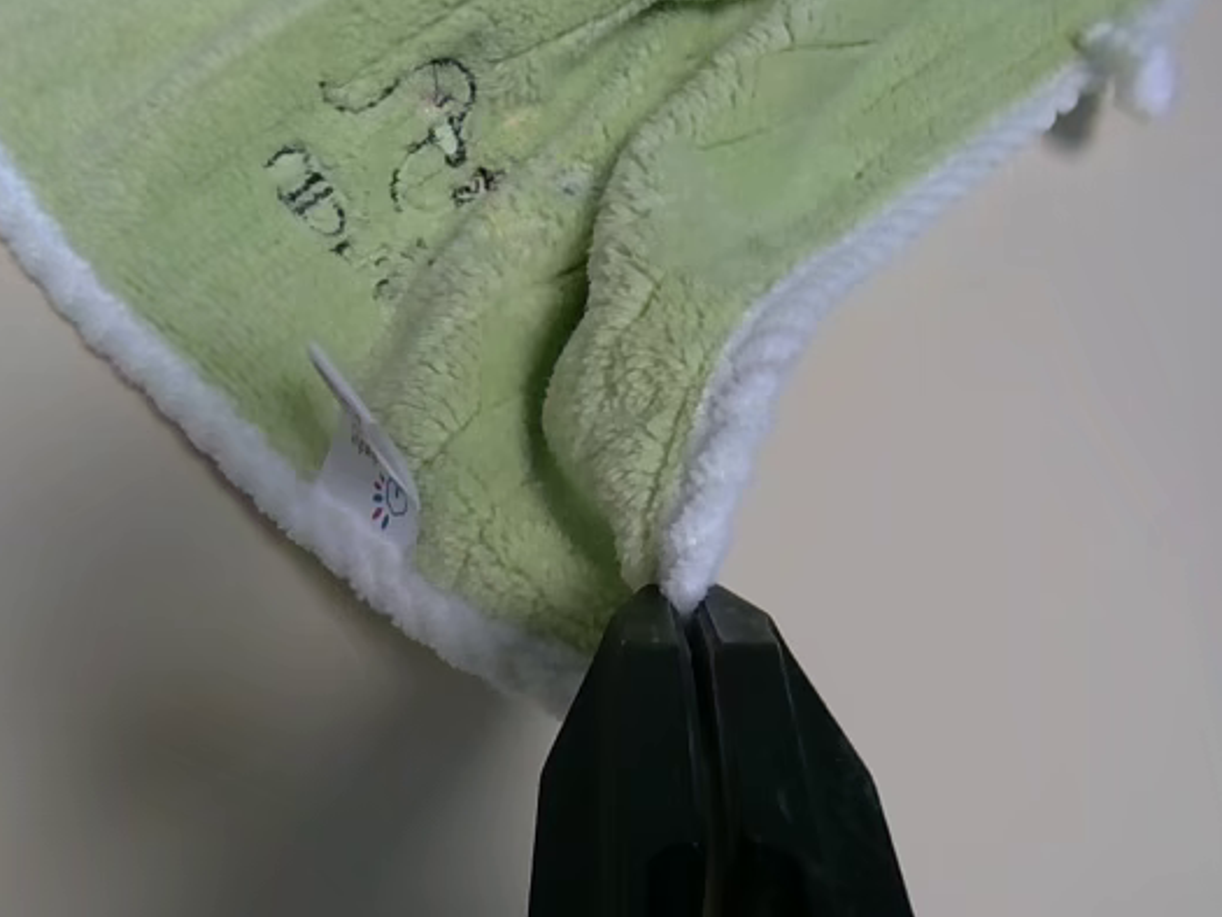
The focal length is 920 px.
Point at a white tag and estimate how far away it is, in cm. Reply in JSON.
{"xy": [364, 473], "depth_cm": 14.7}
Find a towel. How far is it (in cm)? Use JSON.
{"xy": [471, 240], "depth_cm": 16.2}
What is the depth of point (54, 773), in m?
0.162
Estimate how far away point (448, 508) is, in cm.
14.6
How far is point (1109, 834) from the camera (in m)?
0.207
